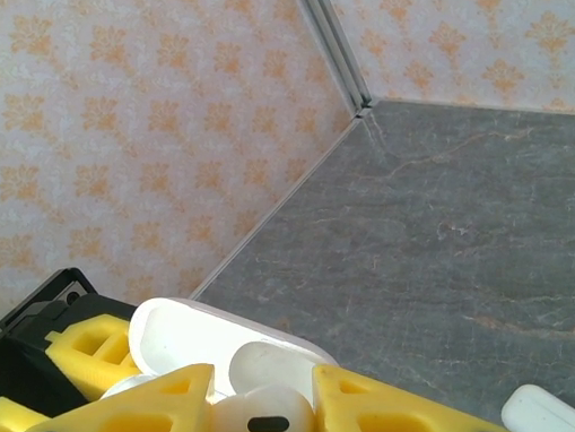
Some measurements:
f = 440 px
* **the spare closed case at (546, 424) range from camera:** 0.348 metres.
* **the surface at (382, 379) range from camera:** 0.454 metres.
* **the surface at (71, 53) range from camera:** 0.565 metres.
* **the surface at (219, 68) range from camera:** 0.700 metres.
